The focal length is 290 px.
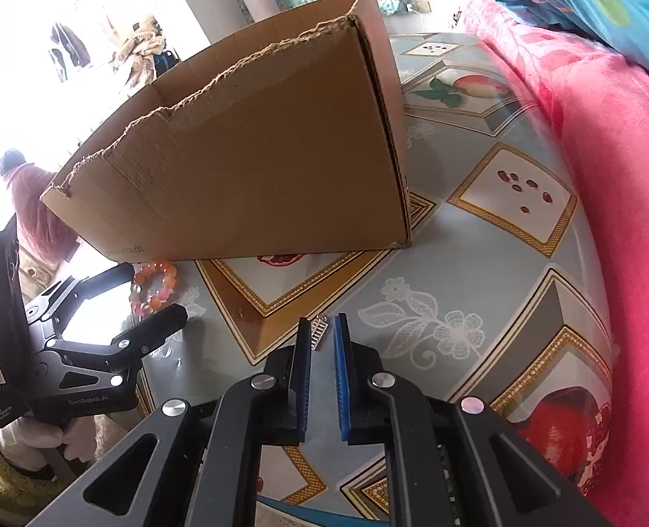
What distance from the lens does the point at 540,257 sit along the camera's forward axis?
0.367 feet

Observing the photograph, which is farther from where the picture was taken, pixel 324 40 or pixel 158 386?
pixel 158 386

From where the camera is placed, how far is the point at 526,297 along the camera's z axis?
106 millimetres

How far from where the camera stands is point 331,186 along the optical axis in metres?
0.120

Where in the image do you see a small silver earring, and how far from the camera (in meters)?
[319,332], 0.141 meters

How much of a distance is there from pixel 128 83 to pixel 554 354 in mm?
2303

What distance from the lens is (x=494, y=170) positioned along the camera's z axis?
0.492 feet

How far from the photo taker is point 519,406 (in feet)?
0.275

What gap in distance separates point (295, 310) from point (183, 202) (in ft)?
0.279

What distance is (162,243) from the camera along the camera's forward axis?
19.0 cm

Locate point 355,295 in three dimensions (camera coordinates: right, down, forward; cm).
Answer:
(1.5, 1.6, 14.6)

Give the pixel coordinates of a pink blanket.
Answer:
(629, 179)

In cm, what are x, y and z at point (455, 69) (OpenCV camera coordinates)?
(14.2, -20.7, 23.6)

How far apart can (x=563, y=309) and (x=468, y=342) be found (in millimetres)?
49

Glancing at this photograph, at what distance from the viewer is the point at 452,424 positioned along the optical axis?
2.60 inches

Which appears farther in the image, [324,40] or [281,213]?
[281,213]

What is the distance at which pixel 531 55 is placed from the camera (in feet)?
0.673

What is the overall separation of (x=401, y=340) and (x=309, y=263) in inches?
2.74

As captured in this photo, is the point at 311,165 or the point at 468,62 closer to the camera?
the point at 311,165
